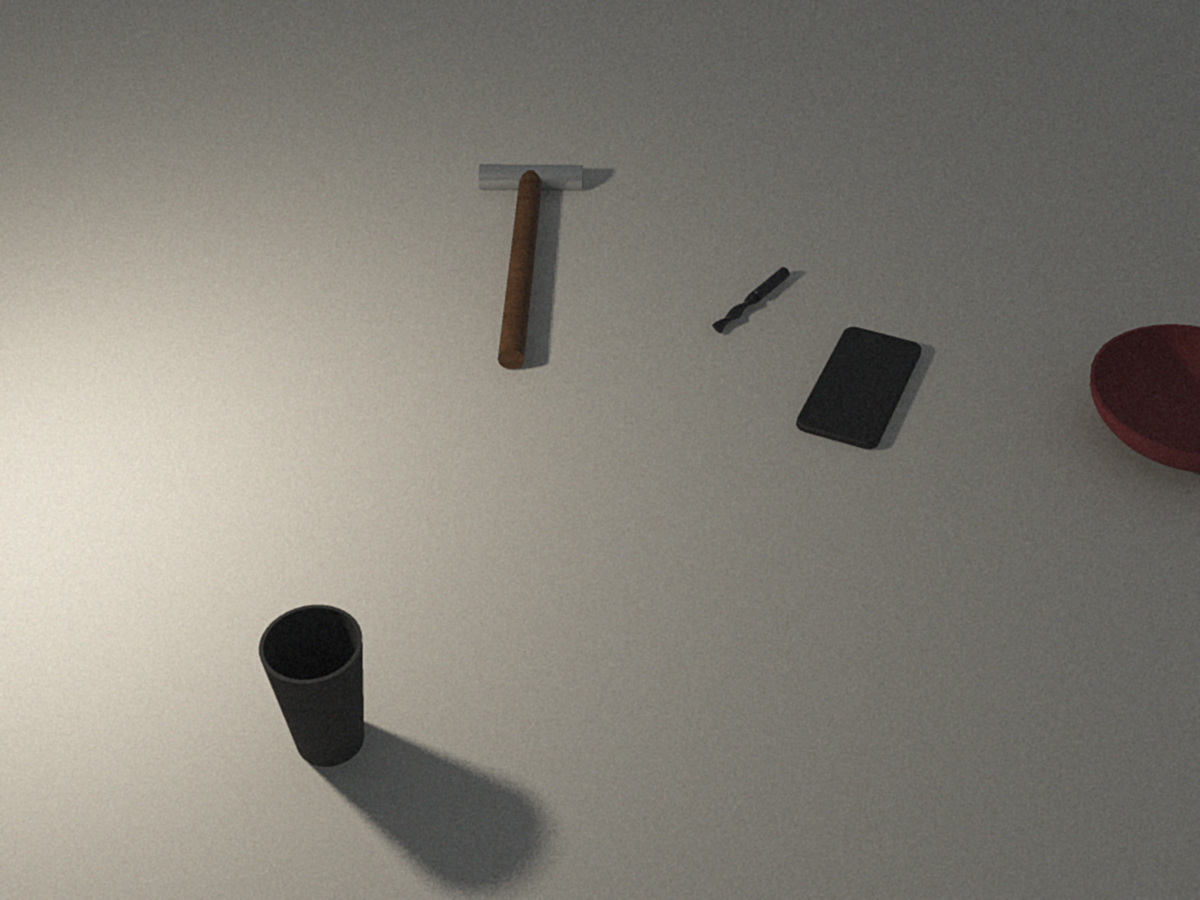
**I want to know how far the phone at column 859, row 388 is from the cup at column 323, row 701. I need it in centimetres. A rough figure will do.**
distance from the phone at column 859, row 388 to the cup at column 323, row 701 is roughly 60cm

**How far away does the phone at column 859, row 388 sit from the point where this was shot (centimetres)? A rough figure will do.**
The picture puts the phone at column 859, row 388 at a depth of 143cm.

**How far does point column 329, row 701 lie from the point of view of this shot (centimetres)? A rough figure will do.**
From the viewpoint of this photo, point column 329, row 701 is 107cm away.

